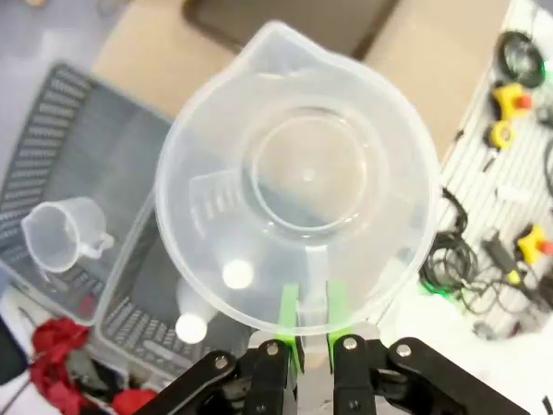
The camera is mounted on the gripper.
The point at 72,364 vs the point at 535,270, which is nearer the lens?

The point at 535,270

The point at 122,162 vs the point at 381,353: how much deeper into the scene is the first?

38.3 cm

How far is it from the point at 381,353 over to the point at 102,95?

53.6 cm

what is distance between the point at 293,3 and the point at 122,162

37.2 cm

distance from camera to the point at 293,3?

47.2 cm

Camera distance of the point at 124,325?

45.8 cm

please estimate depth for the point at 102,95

47.1 cm

